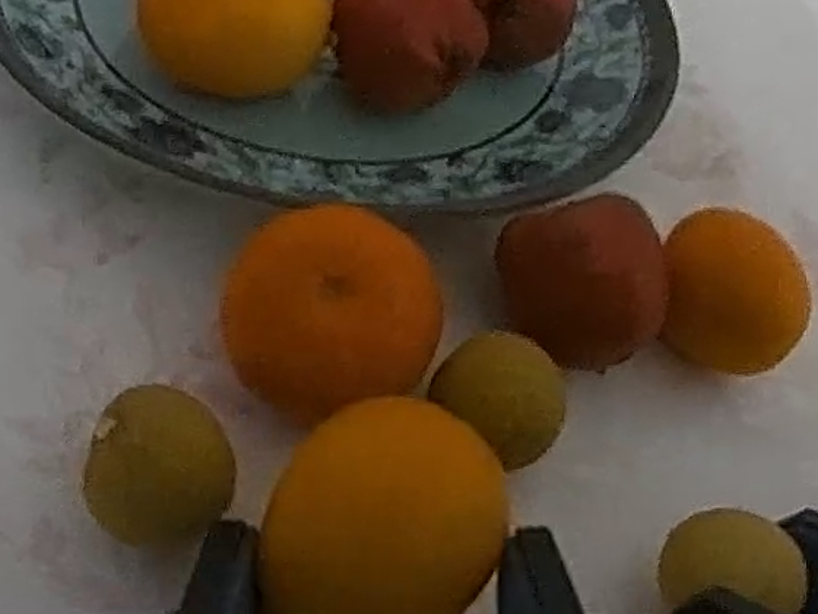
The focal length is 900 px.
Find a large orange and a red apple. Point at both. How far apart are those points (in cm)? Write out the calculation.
Large orange: at (381, 534), depth ≈ 10.7 cm
Red apple: at (579, 279), depth ≈ 15.2 cm
Difference across the image ≈ 4.8 cm
Depth difference = 15.2 − 10.7 = 4.5 cm
Straight-line distance = √(difference across the image² + depth difference²) = √(4.8² + 4.5²) = 6.6 cm
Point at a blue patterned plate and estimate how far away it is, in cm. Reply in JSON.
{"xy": [598, 138], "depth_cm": 19.0}
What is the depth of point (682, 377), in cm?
17.6
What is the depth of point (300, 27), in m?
0.17
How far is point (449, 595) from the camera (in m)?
0.11
